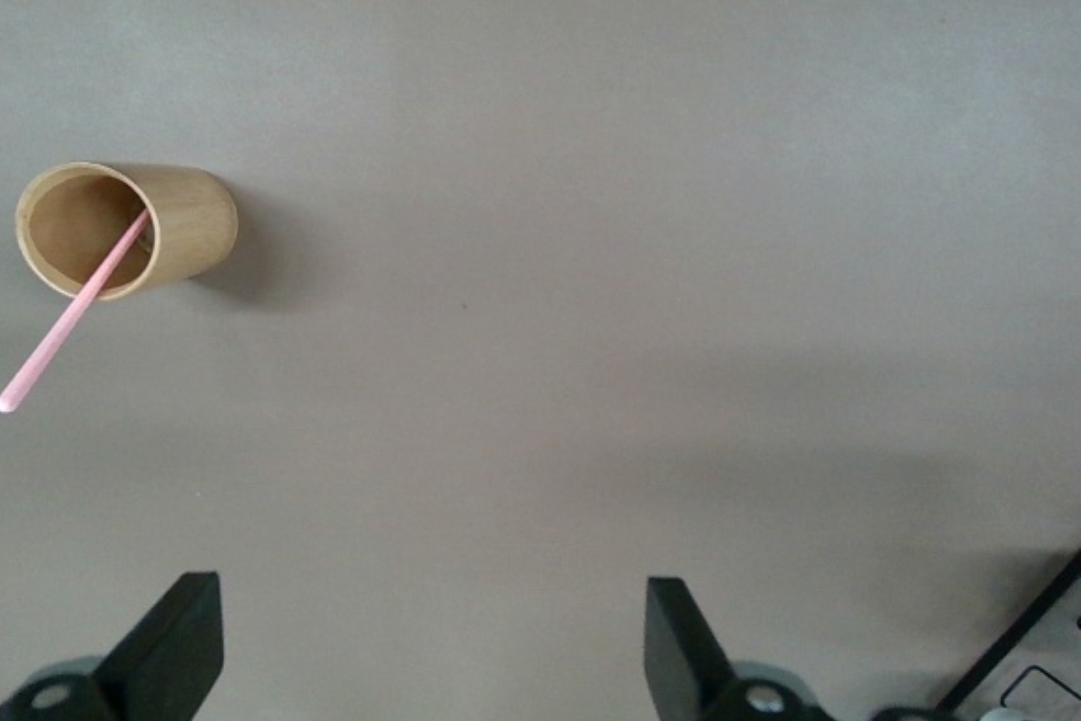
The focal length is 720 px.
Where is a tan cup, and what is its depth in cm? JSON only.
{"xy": [77, 207], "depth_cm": 45.2}
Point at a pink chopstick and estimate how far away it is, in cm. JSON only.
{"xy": [19, 388], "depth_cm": 35.3}
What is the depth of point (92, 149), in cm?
51.9
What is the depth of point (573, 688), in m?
0.604
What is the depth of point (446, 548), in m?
0.579
